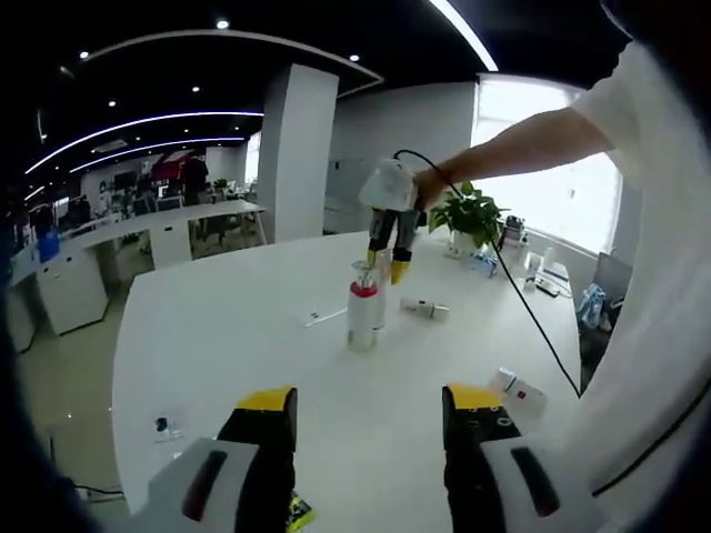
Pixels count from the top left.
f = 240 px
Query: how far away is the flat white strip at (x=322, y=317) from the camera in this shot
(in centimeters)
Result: about 51.7 cm
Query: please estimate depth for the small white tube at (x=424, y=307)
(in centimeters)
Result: about 55.3 cm
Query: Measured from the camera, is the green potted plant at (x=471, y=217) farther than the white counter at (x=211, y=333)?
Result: yes
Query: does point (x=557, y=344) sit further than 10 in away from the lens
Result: yes
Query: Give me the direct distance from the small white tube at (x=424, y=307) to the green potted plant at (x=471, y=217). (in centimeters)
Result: about 62.3 cm
